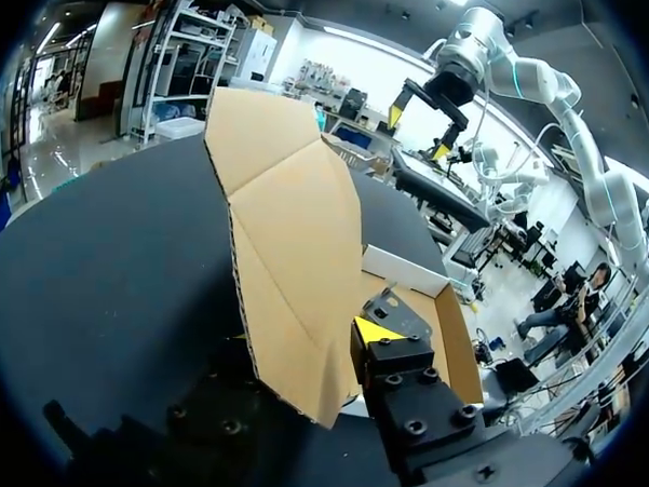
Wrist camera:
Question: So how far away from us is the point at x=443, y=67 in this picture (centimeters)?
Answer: roughly 24.5 centimeters

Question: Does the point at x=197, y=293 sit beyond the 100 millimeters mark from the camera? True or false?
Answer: true

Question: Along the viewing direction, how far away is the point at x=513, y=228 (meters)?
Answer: roughly 1.640 meters

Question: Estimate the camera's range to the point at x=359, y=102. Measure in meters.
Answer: roughly 3.769 meters

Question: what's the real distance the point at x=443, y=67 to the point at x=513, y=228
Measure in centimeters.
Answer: roughly 215.3 centimeters

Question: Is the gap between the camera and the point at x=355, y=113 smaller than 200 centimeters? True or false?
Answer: false

